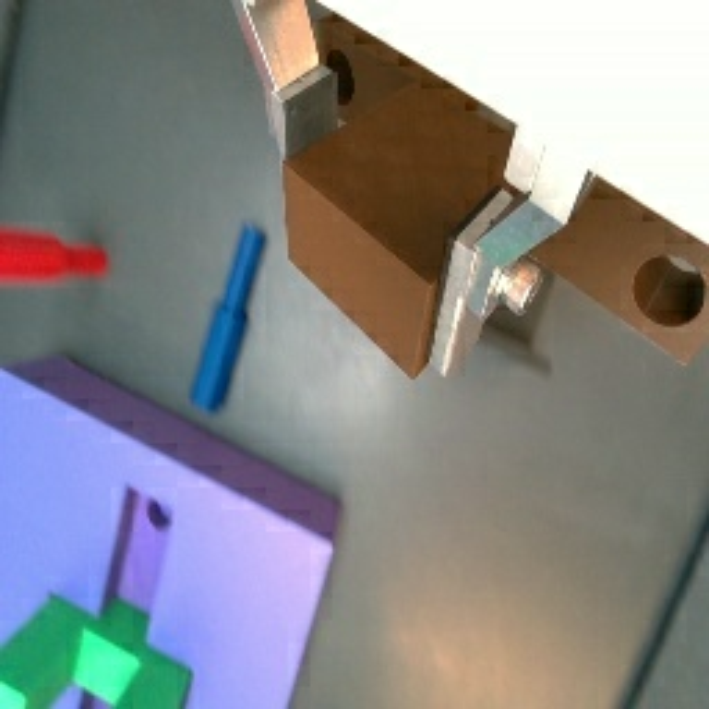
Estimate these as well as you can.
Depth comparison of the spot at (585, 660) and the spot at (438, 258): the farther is the spot at (585, 660).
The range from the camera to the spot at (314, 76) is 14.6 cm.
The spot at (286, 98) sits 14.0 cm from the camera.
